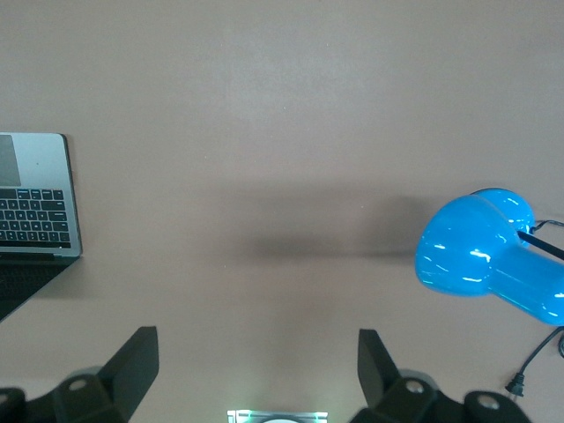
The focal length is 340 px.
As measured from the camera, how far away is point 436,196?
553mm

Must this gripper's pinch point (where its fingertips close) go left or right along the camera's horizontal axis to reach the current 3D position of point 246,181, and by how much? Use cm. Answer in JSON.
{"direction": "left", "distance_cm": 5.1}

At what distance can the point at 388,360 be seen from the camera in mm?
120

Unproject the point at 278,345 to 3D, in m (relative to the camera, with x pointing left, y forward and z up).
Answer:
(0.010, 0.632, -0.245)

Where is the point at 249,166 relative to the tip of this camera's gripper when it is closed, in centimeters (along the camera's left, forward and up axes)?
(4.5, 38.6, 13.4)

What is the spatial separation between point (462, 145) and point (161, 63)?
481 millimetres

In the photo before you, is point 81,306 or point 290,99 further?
point 81,306

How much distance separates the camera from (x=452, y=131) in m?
0.527

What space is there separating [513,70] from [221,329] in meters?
0.637

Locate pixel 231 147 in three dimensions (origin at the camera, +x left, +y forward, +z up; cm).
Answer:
(8.4, 54.3, 10.4)

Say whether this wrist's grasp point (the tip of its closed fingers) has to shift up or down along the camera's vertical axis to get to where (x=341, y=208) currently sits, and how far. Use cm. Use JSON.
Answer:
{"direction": "up", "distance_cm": 6.7}

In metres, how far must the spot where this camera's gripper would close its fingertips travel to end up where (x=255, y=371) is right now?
0.544

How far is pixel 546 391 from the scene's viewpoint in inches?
25.09

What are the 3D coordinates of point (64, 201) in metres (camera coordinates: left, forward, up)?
(0.367, 0.566, 0.019)

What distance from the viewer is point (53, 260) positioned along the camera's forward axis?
0.590 m

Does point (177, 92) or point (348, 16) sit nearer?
point (348, 16)

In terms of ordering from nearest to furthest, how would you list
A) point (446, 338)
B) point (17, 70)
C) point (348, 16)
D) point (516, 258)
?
point (516, 258) → point (348, 16) → point (17, 70) → point (446, 338)

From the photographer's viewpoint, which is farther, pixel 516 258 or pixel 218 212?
pixel 218 212

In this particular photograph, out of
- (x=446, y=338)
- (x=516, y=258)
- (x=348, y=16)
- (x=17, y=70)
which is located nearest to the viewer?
(x=516, y=258)

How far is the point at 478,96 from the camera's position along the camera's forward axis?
513mm

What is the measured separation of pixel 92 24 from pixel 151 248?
1.180 feet

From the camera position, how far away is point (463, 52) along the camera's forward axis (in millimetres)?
498

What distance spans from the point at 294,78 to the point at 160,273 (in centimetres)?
39.9

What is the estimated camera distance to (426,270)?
1.176ft

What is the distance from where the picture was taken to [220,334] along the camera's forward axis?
630 millimetres

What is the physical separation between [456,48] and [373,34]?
0.412 feet

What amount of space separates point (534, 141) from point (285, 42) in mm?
413
